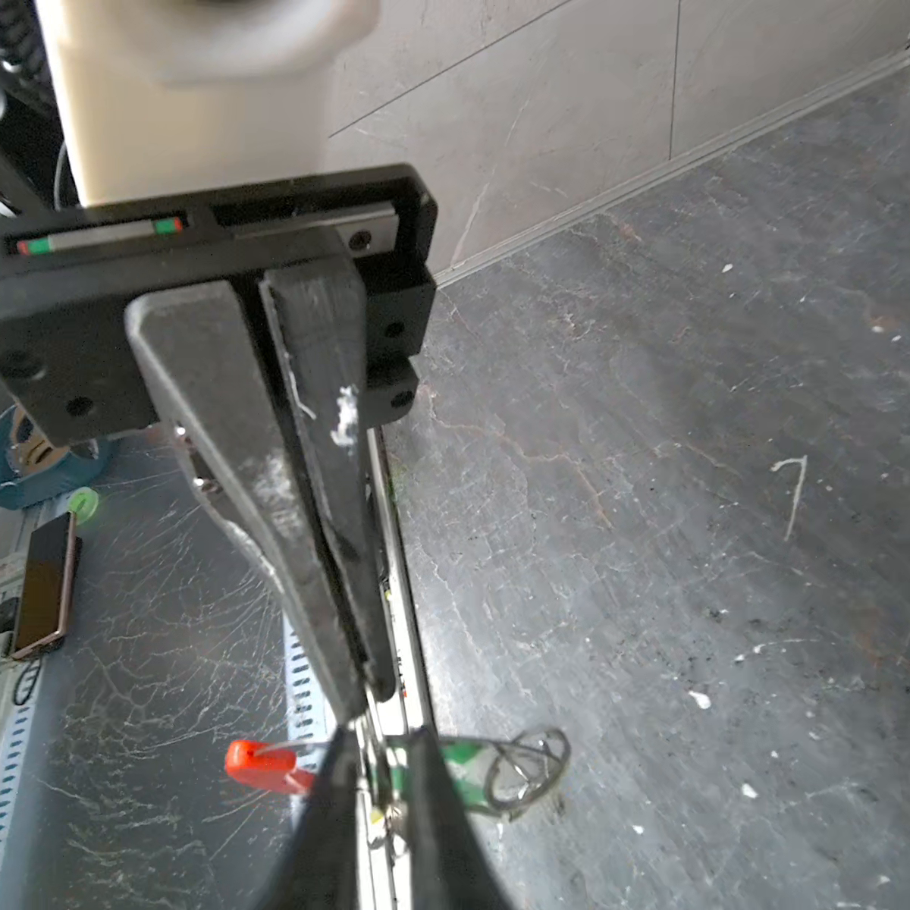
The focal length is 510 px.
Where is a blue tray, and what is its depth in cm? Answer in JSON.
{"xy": [13, 491], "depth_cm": 73.4}
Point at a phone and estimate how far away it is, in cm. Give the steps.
Location: (43, 617)
Edges: (35, 654), (60, 515)
Size in pixels = sqrt((60 - 35)**2 + (654 - 515)**2) = 141 px
Physical size ~ 16.7 cm
Distance = focal length * physical size / size in pixels = 510 * 16.7 / 141 = 60.4 cm
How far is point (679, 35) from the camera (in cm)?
55.3
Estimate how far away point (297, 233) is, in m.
0.105
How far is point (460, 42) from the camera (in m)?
0.527
